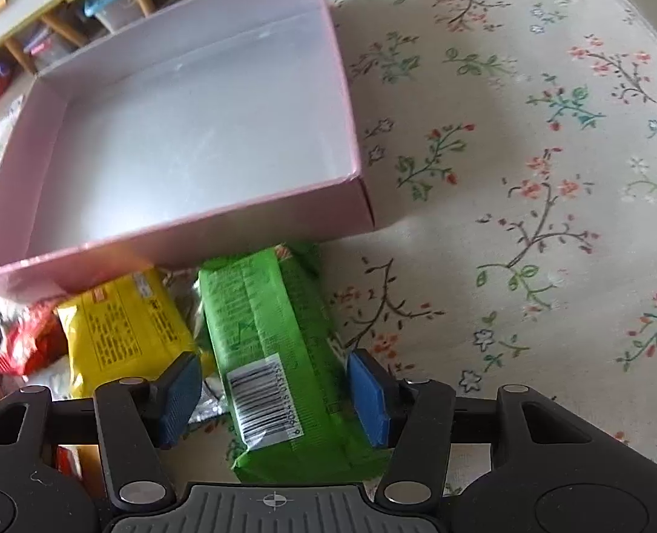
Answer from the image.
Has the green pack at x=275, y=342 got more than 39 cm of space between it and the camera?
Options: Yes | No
No

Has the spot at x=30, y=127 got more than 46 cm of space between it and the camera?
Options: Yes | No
No

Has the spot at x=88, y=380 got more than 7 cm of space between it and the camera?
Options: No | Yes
Yes

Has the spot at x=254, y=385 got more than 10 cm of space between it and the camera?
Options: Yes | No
Yes

